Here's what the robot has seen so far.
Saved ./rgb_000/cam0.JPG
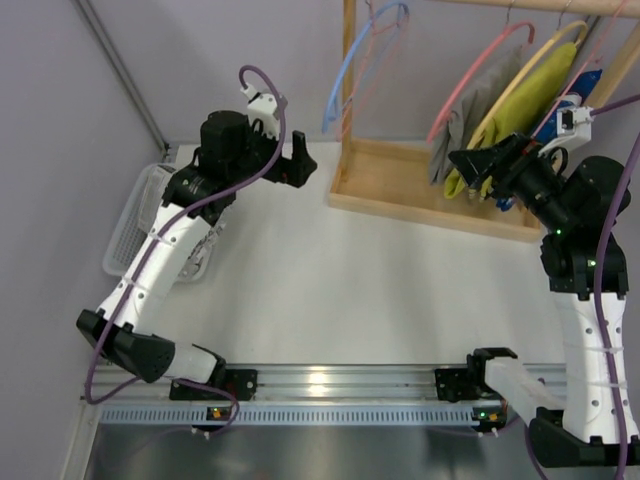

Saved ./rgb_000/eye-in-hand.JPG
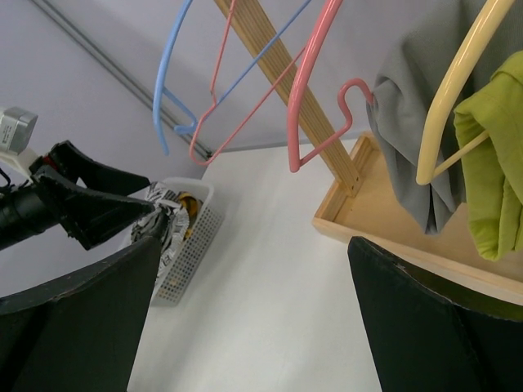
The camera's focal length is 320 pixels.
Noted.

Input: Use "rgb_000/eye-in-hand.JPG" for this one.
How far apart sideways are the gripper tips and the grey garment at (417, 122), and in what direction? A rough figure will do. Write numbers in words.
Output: twelve centimetres to the right
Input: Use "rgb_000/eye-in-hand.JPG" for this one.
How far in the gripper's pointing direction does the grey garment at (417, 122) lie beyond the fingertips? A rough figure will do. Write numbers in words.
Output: eleven centimetres
